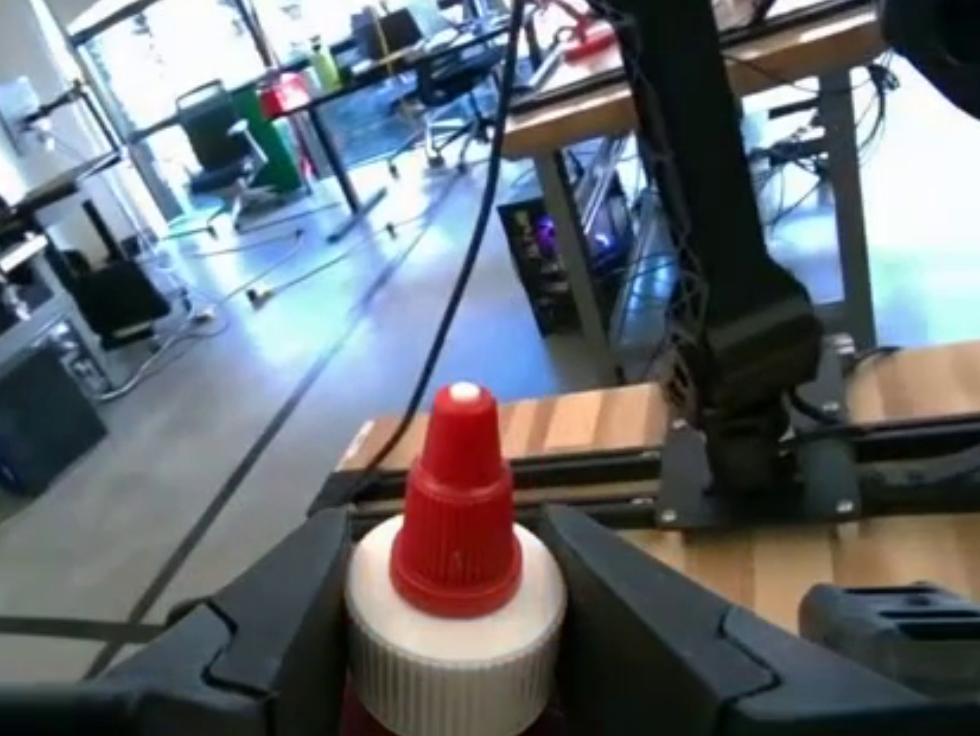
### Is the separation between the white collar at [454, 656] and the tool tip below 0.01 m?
No

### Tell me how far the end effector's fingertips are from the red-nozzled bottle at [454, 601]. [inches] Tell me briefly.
Distance from the claw tips to the red-nozzled bottle at [454, 601] is estimated at 1.0 in.

